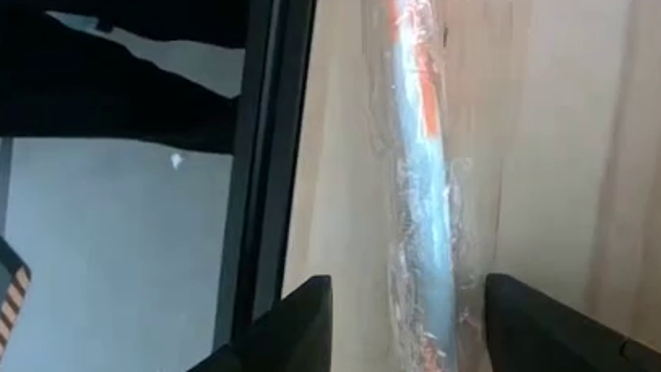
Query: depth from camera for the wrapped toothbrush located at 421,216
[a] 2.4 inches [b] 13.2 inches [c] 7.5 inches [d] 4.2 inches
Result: d
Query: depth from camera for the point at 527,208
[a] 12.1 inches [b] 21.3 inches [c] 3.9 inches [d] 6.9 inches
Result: c
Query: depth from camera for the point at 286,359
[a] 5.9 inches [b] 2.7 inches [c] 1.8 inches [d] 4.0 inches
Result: b
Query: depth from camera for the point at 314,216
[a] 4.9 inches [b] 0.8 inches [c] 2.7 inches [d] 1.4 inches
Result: a
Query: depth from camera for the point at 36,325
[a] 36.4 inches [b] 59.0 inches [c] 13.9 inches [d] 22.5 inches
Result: b
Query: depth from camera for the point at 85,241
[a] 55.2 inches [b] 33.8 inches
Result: a
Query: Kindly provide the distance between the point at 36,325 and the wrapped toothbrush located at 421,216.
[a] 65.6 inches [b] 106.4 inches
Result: a
